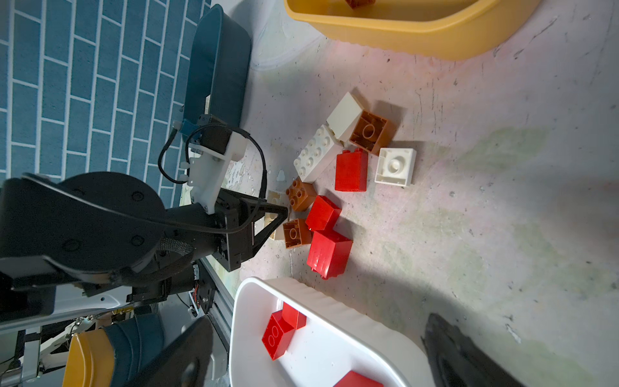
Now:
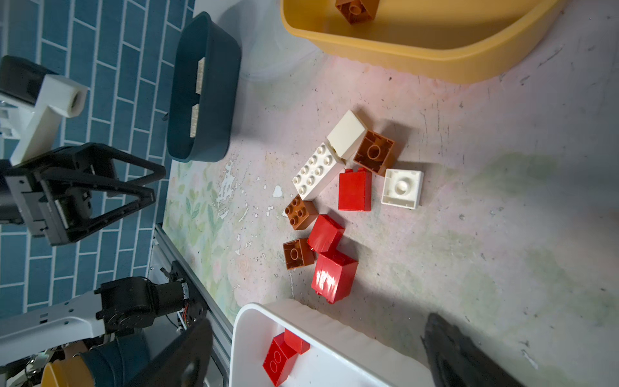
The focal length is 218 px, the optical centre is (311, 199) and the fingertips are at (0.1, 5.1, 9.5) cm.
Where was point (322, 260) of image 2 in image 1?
[318, 237]
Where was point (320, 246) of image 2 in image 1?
[317, 225]
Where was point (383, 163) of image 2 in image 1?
[376, 142]
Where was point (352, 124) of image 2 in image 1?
[350, 105]
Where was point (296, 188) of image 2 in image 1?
[296, 170]
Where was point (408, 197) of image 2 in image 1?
[400, 175]
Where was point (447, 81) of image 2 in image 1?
[442, 58]
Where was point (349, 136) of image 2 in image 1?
[347, 117]
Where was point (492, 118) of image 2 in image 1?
[484, 94]
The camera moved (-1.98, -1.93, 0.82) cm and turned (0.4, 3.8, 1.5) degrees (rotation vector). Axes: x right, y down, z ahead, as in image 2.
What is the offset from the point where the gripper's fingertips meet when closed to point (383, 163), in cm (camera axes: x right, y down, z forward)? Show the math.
In image 1: (376, 142)
Lens distortion: small
With the camera's turn undone = (376, 142) rotated by (-0.4, -3.8, -1.5) degrees = (359, 143)
Shift in x = 359 - 383 = -24 px
Pixels from centre = 359 - 311 = 48 px
Depth = (focal length * move right - pixels from centre * move ahead) / shift = (218 * (-1.98) - 48 * 0.82) / (-24) = (-431.64 - 39.36) / (-24) = -471 / (-24) = 19.6 cm
Right of the camera ≈ 6.5 cm
Down from the camera ≈ -3.0 cm
From the fingertips = (right, down, depth) - fingertips = (6.5, -3.0, 19.6) - (0.1, 5.1, 9.5) = (6.4, -8.1, 10.1) cm
Between the fingers? no
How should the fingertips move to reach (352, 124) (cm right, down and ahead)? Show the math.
In image 1: (350, 105)
Lens distortion: small
With the camera's turn undone = (350, 105) rotated by (-0.4, -3.8, -1.5) degrees = (333, 107)
Shift in x = 333 - 352 = -19 px
Pixels from centre = 333 - 311 = 22 px
Depth = (focal length * move right - pixels from centre * move ahead) / shift = (218 * (-1.98) - 22 * 0.82) / (-19) = (-431.64 - 18.04) / (-19) = -449.68 / (-19) = 23.7 cm
Right of the camera ≈ 4.5 cm
Down from the camera ≈ -7.6 cm
From the fingertips = (right, down, depth) - fingertips = (4.5, -7.6, 23.7) - (0.1, 5.1, 9.5) = (4.4, -12.7, 14.2) cm
Between the fingers? no
